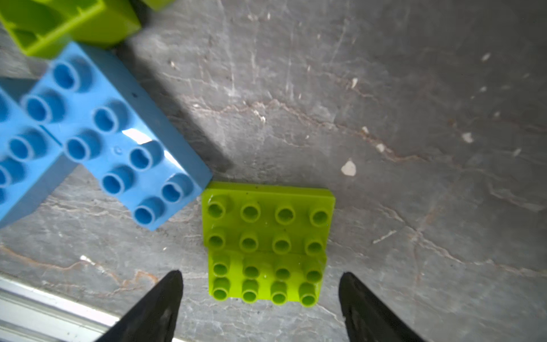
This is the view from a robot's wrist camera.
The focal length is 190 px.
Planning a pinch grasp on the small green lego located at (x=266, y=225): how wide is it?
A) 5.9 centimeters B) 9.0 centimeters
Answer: A
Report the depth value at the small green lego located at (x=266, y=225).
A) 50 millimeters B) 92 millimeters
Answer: B
